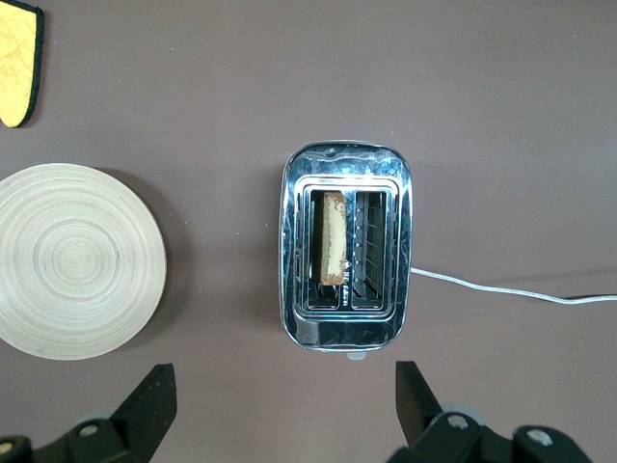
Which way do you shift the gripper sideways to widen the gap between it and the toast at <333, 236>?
left
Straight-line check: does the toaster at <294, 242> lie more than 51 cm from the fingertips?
no
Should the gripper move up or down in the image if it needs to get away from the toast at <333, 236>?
down
